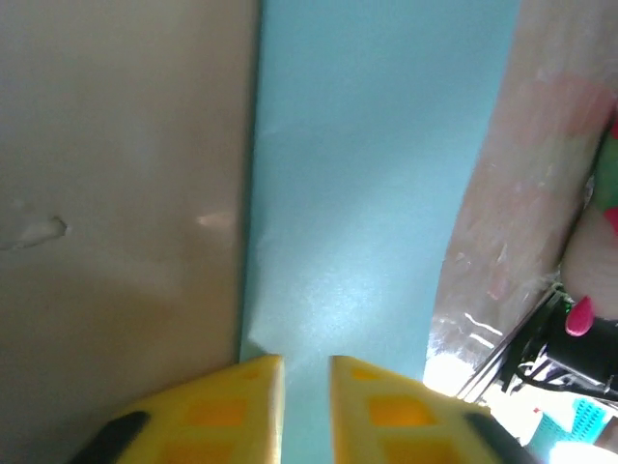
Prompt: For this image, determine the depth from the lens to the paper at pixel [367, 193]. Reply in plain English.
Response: It's 10.0cm away.

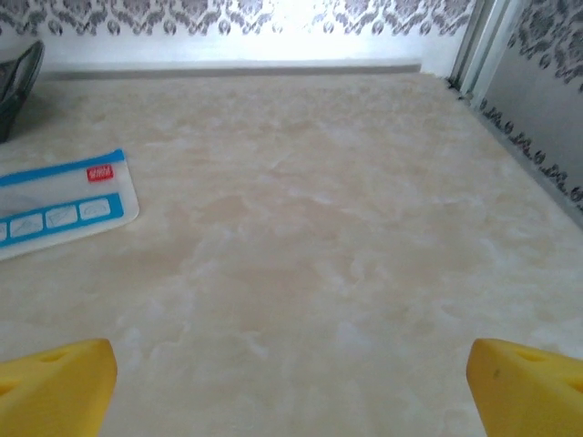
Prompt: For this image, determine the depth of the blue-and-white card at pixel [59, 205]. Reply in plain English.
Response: It's 24.8cm away.

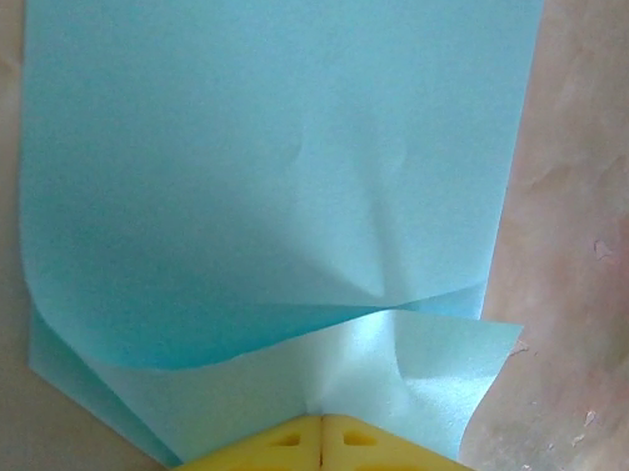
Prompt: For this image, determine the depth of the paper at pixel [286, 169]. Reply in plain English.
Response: It's 7.8cm away.

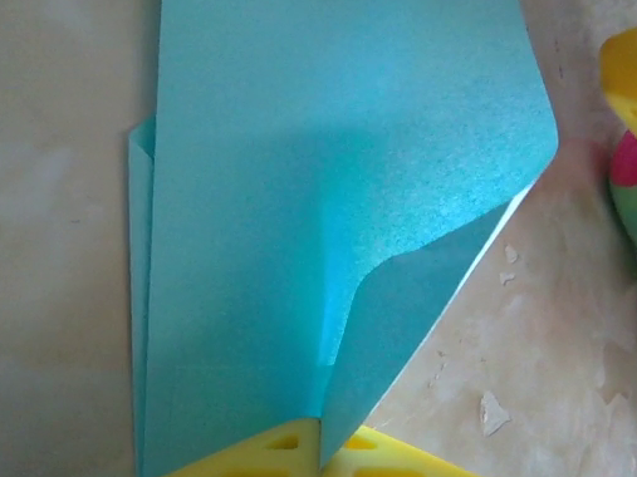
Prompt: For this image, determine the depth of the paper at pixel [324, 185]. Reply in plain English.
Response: It's 11.8cm away.

